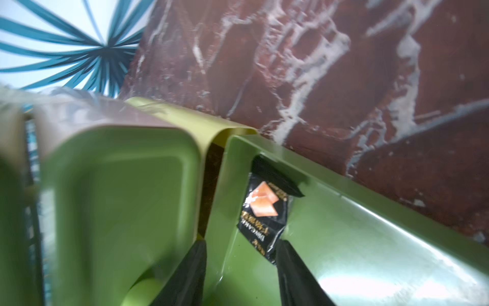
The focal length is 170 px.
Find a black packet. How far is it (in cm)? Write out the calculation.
Pixel: (272, 190)
Endpoints: (251, 243), (280, 172)
Size in pixels = sqrt((280 - 251)^2 + (243 - 172)^2) = 77 px
Physical size ≈ 7.0 cm
Depth = focal length * physical size / size in pixels = 170 * 7.0 / 77 = 15.5 cm
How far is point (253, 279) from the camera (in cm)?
18.7
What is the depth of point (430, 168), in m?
0.100
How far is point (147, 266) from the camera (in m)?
0.106
